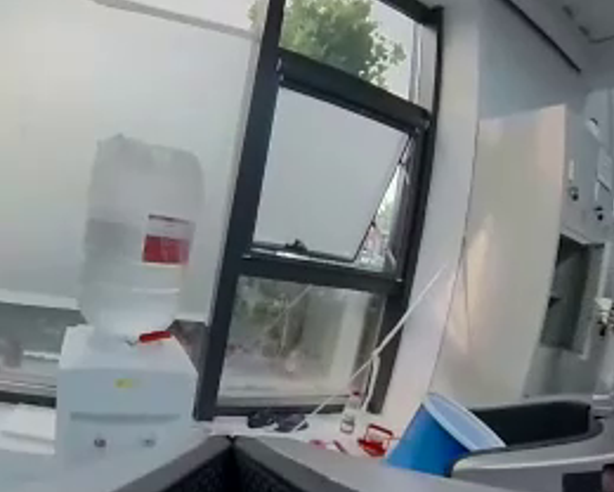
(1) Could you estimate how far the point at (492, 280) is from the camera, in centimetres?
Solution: That's 143.1 centimetres.
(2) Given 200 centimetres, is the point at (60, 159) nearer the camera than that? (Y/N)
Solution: Y
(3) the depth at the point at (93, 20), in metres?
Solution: Estimated at 1.093 metres.
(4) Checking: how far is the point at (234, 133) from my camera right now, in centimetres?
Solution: Approximately 139.8 centimetres.
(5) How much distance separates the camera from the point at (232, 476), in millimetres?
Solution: I'd estimate 94 millimetres.
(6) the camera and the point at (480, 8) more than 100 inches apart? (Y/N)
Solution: N
